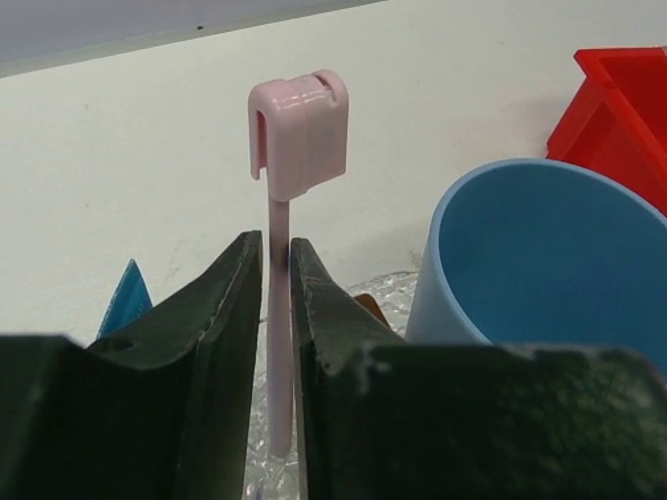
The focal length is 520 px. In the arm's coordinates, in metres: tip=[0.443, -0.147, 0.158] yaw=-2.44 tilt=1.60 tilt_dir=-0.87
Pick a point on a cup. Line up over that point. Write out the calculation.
Cup: pixel (546, 253)
Spot straight below the gripper: (274, 247)
Offset right in the image ≈ 0.112 m
Offset up in the image ≈ 0.036 m
Image right, in the arm's axes = (cos(yaw), sin(yaw)) = (cos(-2.44), sin(-2.44)) = (-0.764, -0.645)
Image up, in the arm's axes = (-sin(yaw), cos(yaw)) = (0.645, -0.764)
Move = offset right × image right + offset up × image up = 0.112 × (-0.764, -0.645) + 0.036 × (0.645, -0.764) = (-0.062, -0.100) m
Target = tip + move = (0.443, -0.147) + (-0.062, -0.100) = (0.381, -0.247) m
Length of the move = √((-0.062)² + (-0.100)²) = 0.118 m
Already lined up (within 0.02 m)? 0.118 ≥ 0.02, so no
